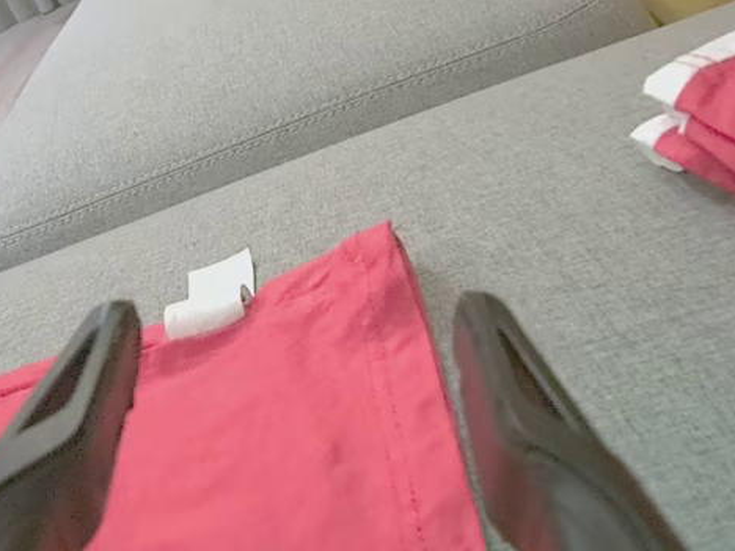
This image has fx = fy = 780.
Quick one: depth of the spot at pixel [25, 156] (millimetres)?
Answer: 574
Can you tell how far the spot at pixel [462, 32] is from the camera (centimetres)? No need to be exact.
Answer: 52
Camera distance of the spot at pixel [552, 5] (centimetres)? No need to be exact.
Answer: 53
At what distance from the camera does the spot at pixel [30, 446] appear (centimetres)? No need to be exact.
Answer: 8
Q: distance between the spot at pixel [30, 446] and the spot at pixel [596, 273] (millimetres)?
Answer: 172
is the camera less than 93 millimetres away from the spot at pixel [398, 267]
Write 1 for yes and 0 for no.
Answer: 0
